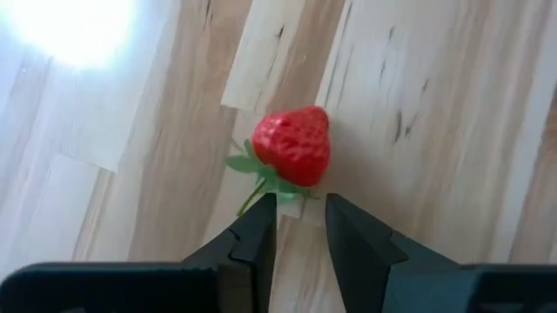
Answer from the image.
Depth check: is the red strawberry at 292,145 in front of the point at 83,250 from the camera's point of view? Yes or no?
yes
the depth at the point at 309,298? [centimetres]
Depth: 10.9cm.
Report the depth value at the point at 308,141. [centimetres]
9.6cm or so.
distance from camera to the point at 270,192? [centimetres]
Estimated at 10.5cm.
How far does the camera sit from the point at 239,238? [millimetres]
That's 67mm.
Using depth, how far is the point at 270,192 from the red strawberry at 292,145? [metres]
Straight line: 0.021m.
